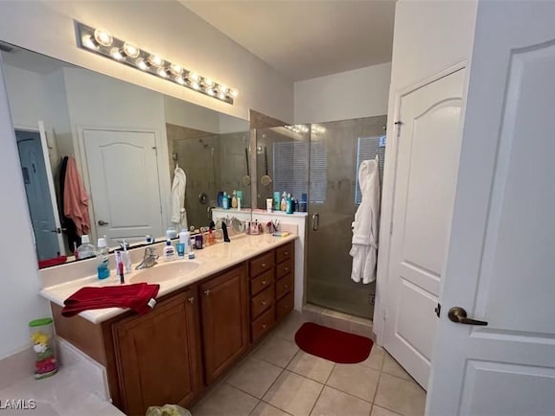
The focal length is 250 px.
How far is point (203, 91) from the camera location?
2.10 m

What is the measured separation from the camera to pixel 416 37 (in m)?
1.68

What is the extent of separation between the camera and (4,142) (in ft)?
3.66

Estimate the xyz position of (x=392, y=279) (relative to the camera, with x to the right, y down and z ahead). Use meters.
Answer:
(0.93, 0.58, 2.02)

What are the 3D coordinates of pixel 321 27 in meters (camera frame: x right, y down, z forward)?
(0.38, -1.56, 2.15)

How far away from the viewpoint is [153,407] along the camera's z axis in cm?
115

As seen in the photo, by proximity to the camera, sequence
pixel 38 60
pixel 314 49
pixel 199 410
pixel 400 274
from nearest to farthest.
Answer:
1. pixel 38 60
2. pixel 199 410
3. pixel 400 274
4. pixel 314 49

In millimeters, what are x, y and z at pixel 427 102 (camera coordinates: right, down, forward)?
(975, -693, 1634)

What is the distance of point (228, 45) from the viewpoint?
230 centimetres

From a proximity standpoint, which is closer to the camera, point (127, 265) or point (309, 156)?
point (127, 265)

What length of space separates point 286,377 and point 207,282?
1007 millimetres

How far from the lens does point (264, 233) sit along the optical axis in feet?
8.64

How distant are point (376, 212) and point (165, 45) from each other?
6.93 feet

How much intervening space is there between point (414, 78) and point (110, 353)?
236cm

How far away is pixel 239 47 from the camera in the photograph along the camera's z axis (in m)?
2.42

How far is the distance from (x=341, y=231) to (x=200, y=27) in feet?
7.38

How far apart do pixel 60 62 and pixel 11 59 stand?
195 mm

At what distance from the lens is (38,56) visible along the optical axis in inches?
47.5

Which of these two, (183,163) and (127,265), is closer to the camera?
(127,265)

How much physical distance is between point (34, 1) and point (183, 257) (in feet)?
5.09

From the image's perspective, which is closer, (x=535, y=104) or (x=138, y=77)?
(x=535, y=104)

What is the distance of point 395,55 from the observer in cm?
187

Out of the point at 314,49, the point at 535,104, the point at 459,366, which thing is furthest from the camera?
the point at 314,49
